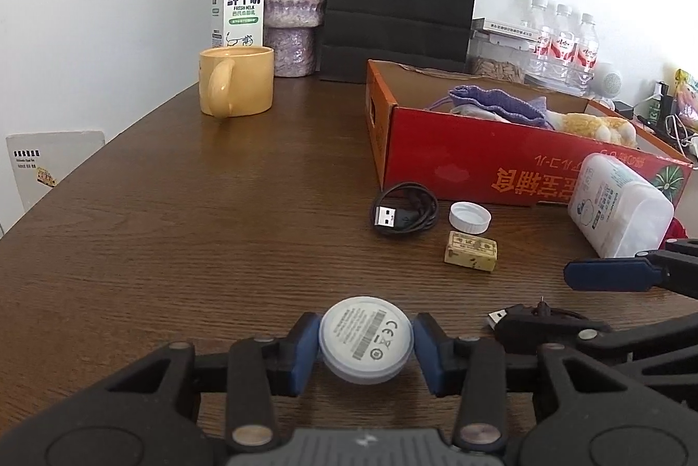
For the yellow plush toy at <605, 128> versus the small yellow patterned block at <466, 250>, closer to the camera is the small yellow patterned block.
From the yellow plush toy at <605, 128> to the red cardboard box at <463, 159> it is 15.6 centimeters.
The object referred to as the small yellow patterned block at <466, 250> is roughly 3.2 centimeters long.
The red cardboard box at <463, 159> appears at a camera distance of 28.1 centimeters.
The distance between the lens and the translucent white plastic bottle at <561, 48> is 67.3 centimeters.
